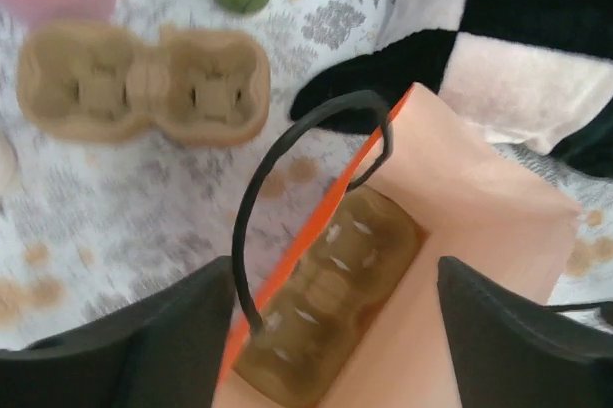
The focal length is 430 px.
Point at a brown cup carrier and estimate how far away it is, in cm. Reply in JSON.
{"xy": [105, 85], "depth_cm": 41.8}
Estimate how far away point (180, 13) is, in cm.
46.7
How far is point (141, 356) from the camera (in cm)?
7.9
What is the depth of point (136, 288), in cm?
42.8
